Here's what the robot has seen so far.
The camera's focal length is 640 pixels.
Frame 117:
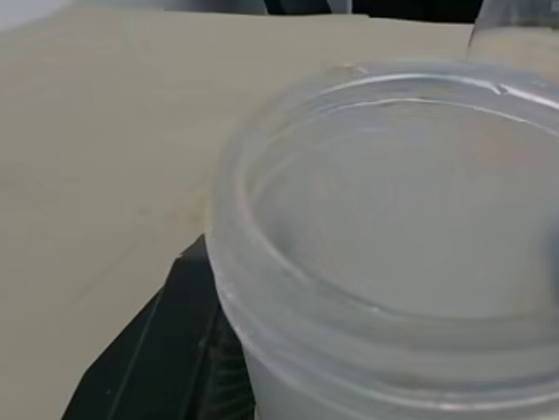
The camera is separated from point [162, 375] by 6.4 cm.
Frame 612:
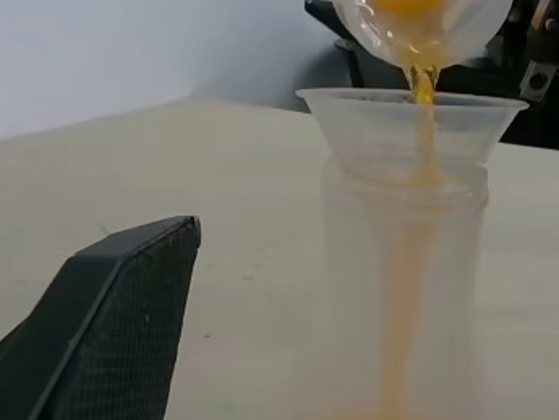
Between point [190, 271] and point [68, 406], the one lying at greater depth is point [190, 271].
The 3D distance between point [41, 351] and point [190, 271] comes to 3.8 cm.
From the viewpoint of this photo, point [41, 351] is 6.6 cm away.
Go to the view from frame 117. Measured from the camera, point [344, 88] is 8.6 cm away.
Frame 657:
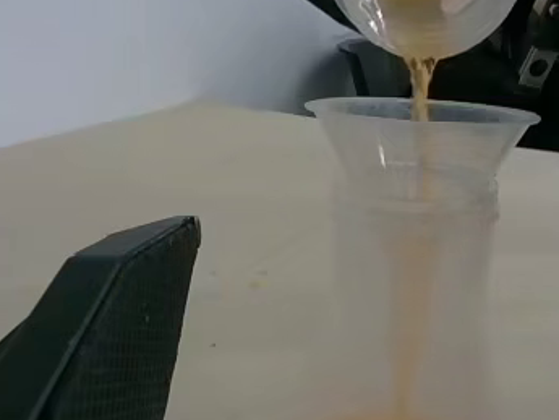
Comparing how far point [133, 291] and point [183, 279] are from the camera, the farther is point [183, 279].
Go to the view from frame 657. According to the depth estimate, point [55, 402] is 6.2 cm from the camera.
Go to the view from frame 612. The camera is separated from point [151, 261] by 8.4 cm.
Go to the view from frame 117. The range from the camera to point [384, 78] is 8.7 cm.
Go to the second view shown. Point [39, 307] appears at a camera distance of 7.2 cm.
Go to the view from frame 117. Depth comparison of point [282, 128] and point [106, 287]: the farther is point [106, 287].
